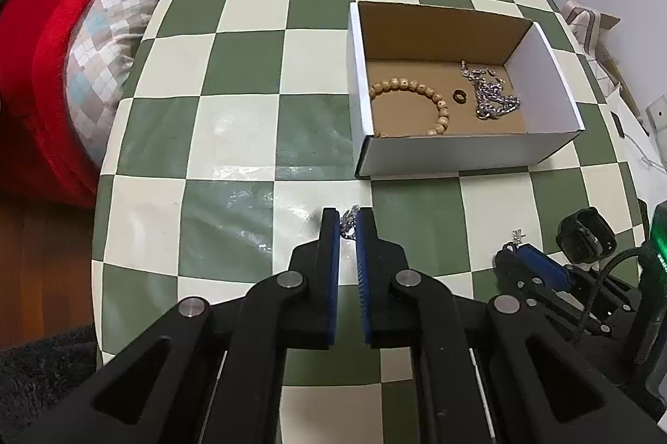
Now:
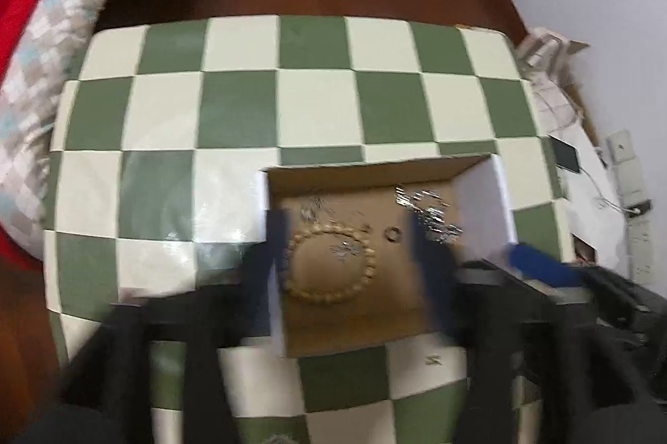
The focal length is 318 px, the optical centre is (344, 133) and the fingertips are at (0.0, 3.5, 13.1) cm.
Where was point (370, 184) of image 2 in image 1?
[437, 58]
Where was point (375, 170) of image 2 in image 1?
[442, 28]
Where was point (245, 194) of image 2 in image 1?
[329, 60]
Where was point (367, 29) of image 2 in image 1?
out of view
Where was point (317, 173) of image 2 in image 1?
[396, 14]
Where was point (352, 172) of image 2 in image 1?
[424, 27]
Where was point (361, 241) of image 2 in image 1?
[434, 96]
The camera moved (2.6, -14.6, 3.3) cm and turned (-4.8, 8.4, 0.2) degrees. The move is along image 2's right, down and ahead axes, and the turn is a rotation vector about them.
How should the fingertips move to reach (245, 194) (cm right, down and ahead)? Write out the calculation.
Same point in image 1: (329, 60)
Lens distortion: small
With the camera's turn undone = (329, 60) rotated by (4.8, -8.4, -0.2) degrees = (280, 30)
Shift in y = 30 - 194 = -164 px
Pixels from centre = 30 - 133 = -103 px
Depth = (focal length · move down - pixels from centre · move ahead) / shift = (318 · (-14.6) - (-103) · 3.3) / (-164) = (-4642.8 - (-339.9)) / (-164) = -4302.9 / (-164) = 26.2 cm
Right of the camera ≈ -8.5 cm
Down from the camera ≈ 5.3 cm
From the fingertips = (right, down, depth) - fingertips = (-8.5, 5.3, 26.2) - (0.0, 3.5, 13.1) = (-8.5, 1.8, 13.1) cm
Would closing now pinch that exact spot? no
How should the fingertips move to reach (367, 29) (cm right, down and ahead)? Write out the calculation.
Same point in image 1: out of view, so can't triangulate
Estimated depth ≈ 34.2 cm
Right of the camera ≈ 2.6 cm
Down from the camera ≈ -11.6 cm
From the fingertips = (right, down, depth) - fingertips = (2.6, -11.6, 34.2) - (0.0, 3.5, 13.1) = (2.6, -15.1, 21.1) cm
Would closing now pinch that exact spot? no
